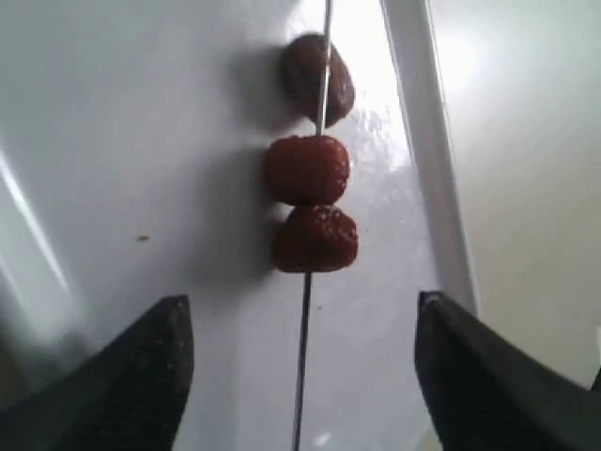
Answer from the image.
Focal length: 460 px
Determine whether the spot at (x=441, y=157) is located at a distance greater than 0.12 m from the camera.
Yes.
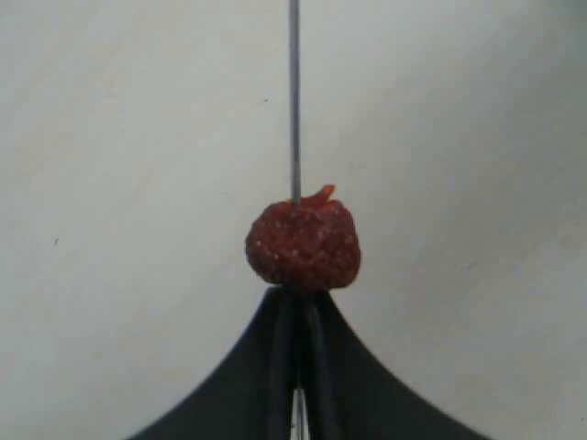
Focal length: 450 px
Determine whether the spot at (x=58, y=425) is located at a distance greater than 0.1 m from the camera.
Yes.
